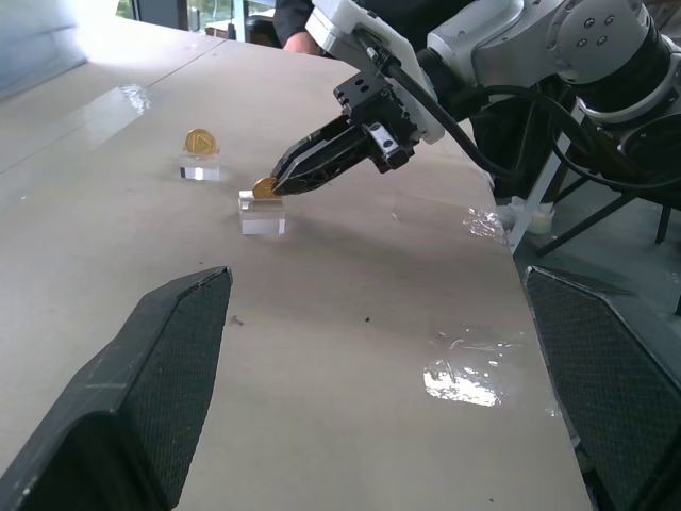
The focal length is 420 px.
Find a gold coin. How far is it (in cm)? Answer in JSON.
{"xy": [199, 143], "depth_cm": 32.4}
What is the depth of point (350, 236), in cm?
27.4
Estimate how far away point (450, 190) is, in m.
0.35
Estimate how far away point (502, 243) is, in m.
0.30
